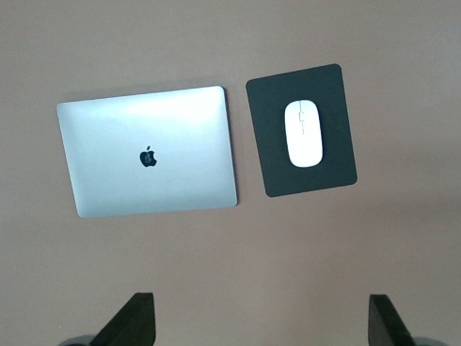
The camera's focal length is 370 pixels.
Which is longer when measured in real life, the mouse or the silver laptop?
The silver laptop

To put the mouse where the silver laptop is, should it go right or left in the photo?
Left

